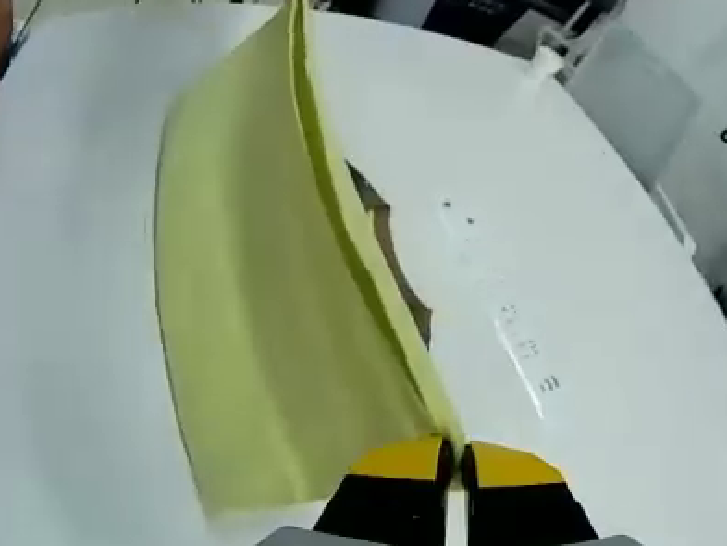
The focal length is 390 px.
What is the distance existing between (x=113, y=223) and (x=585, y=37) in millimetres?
2639

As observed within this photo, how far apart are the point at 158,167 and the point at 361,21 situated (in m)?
0.513

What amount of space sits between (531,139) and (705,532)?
0.687m

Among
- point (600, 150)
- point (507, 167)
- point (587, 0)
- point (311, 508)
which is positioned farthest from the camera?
point (587, 0)

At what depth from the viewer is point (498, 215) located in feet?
1.486

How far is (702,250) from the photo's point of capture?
167.5 cm

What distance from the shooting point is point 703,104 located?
1.457 m

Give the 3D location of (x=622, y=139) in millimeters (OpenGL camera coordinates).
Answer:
(732, 392, -904)

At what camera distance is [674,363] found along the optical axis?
426 millimetres

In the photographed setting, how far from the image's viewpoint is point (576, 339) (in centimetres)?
38.7

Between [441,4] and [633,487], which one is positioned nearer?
[633,487]

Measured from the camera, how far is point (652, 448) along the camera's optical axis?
0.334 metres

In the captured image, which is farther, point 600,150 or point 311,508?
point 600,150

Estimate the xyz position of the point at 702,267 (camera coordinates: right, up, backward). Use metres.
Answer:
(1.981, 0.015, -1.686)

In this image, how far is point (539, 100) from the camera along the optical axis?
713 millimetres

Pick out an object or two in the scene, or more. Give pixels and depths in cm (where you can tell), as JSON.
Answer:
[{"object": "table", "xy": [576, 280], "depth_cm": 44.0}, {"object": "garment", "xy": [271, 297]}, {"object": "template", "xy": [391, 252]}]

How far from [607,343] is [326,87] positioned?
484mm

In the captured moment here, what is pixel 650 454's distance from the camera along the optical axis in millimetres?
329
